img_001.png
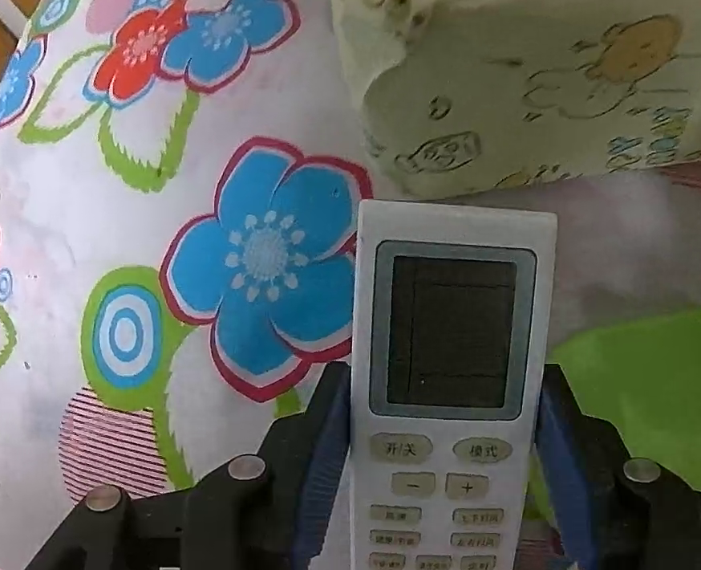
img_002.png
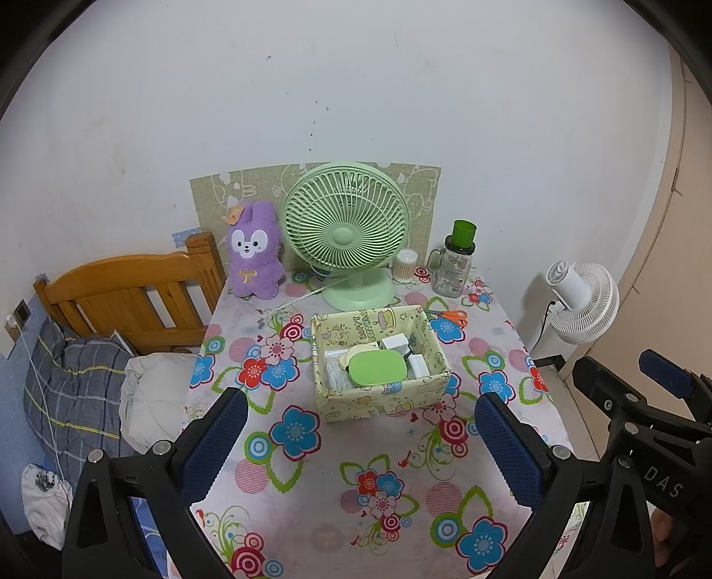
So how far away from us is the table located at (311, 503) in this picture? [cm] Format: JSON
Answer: {"answer_cm": 31.9}
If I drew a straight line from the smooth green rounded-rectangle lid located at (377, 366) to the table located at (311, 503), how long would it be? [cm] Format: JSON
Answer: {"answer_cm": 24.0}
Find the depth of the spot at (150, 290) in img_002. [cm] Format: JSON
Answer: {"answer_cm": 67.0}
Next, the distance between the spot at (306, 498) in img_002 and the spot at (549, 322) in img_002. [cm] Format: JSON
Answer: {"answer_cm": 88.3}
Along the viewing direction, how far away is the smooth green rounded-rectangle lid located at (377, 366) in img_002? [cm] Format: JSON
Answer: {"answer_cm": 43.1}
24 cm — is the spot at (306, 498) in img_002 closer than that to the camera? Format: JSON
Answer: {"answer": false}
